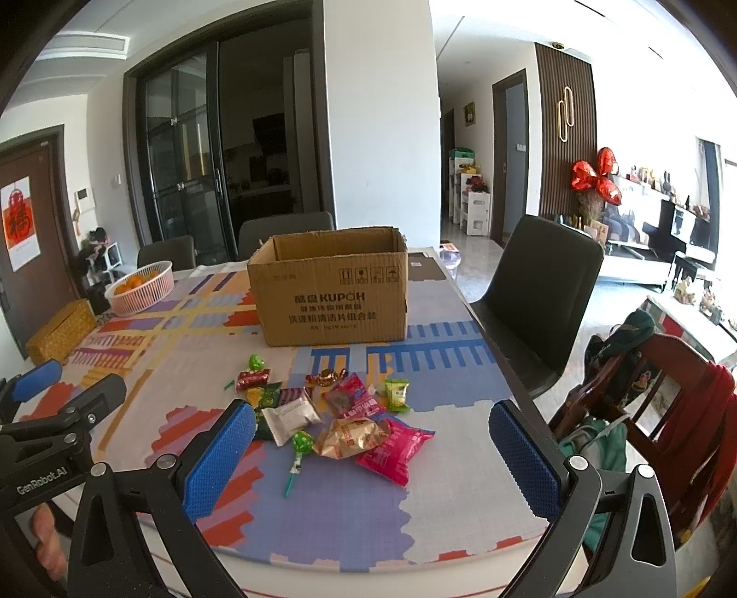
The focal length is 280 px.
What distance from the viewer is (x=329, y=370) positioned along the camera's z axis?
377mm

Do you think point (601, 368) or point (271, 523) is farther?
point (601, 368)

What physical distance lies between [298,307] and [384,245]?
0.20 meters

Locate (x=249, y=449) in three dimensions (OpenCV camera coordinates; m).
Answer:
(-0.143, 0.154, 0.282)

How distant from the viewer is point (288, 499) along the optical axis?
0.23 meters

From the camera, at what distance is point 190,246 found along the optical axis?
898 mm

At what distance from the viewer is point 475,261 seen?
9.074 ft

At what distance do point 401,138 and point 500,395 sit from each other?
4.653 feet

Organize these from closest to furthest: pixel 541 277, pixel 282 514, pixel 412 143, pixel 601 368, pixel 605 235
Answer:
pixel 282 514 → pixel 601 368 → pixel 541 277 → pixel 412 143 → pixel 605 235

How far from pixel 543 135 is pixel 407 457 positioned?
268.3 cm

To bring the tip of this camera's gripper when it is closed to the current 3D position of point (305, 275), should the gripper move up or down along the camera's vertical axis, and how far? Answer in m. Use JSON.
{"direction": "up", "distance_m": 0.093}

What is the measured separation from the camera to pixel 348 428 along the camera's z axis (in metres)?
0.26

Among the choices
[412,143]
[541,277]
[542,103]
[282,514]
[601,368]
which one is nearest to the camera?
[282,514]

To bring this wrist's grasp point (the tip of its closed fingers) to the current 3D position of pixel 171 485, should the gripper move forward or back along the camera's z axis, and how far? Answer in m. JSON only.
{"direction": "back", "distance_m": 0.079}

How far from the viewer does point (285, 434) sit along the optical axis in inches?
11.40

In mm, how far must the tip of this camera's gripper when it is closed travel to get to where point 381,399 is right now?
231

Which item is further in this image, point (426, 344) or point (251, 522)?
point (426, 344)

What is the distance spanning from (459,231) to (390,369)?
380.3 cm

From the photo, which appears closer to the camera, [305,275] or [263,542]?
[263,542]

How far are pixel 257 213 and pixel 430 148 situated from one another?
244.6 cm

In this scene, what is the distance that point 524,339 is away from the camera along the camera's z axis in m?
0.77

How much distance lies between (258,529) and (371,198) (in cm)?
153.4

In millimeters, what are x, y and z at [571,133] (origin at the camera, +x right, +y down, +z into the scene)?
(1771, -1638, 1663)

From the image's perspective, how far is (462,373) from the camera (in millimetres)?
379

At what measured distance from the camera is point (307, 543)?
0.19 metres

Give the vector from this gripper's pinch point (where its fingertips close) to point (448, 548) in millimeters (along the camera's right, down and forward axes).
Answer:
(65, 167, 52)

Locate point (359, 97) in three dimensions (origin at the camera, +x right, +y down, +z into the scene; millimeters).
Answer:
(-70, -1152, 1161)
